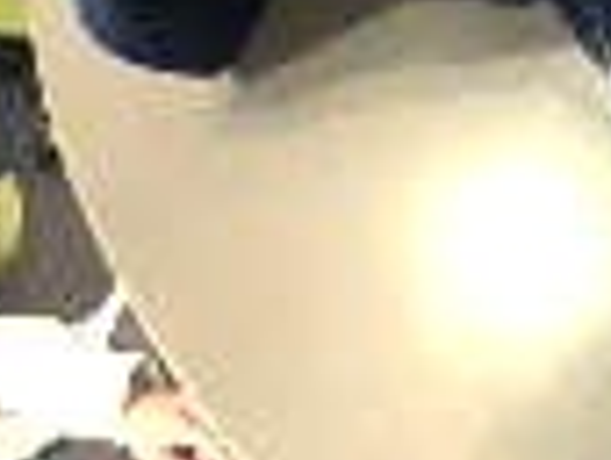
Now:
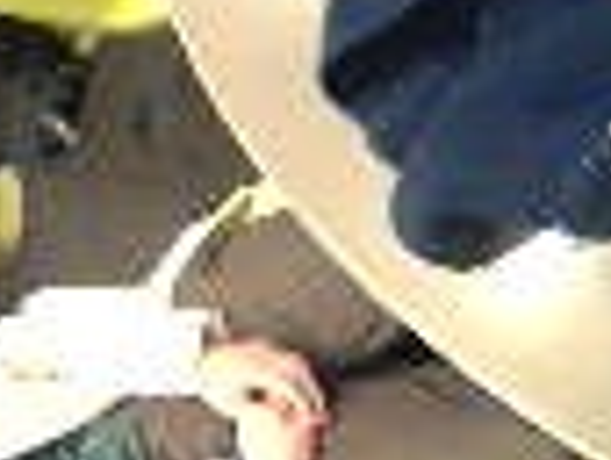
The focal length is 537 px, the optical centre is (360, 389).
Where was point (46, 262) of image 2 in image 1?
[42, 271]
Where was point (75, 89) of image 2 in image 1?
hidden
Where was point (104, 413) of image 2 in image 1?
[38, 455]
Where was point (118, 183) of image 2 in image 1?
hidden
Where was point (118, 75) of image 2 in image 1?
hidden
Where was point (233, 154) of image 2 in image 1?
hidden
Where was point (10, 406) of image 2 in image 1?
out of view
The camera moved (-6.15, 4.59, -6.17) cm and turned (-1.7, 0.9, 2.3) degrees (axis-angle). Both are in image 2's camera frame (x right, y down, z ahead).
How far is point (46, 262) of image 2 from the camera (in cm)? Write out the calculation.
In image 1: (42, 271)
Lens distortion: too large to triangulate
Estimated depth ≈ 211.4 cm
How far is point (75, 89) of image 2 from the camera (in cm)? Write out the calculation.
In image 1: hidden, so can't triangulate
Estimated depth ≈ 167.6 cm
